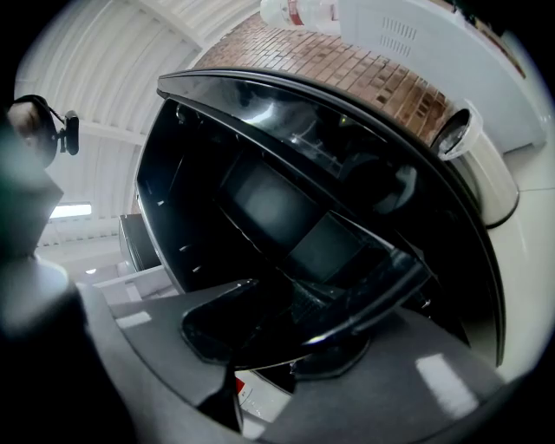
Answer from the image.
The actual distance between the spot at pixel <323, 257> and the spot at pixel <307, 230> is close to 104 millimeters.
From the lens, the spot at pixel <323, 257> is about 411 millimeters away.
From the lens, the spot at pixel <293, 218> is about 443 millimeters away.
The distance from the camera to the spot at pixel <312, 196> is 401 millimeters.
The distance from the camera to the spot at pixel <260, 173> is 478 millimeters.
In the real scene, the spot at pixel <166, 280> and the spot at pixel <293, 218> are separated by 572 millimeters, point to point.
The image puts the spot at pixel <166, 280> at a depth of 409 millimeters.
